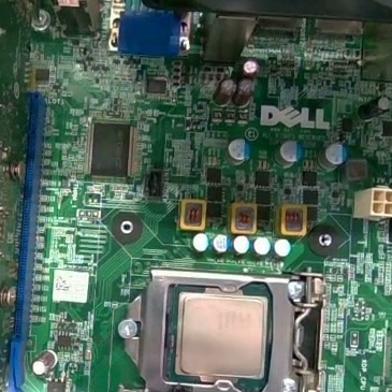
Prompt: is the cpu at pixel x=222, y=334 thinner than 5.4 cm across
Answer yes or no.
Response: yes

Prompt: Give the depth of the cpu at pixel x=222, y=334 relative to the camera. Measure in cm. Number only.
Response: 15.5

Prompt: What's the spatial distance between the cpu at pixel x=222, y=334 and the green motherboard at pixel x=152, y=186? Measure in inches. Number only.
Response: 2.4

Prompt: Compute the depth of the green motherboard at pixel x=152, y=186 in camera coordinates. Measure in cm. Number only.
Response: 15.8

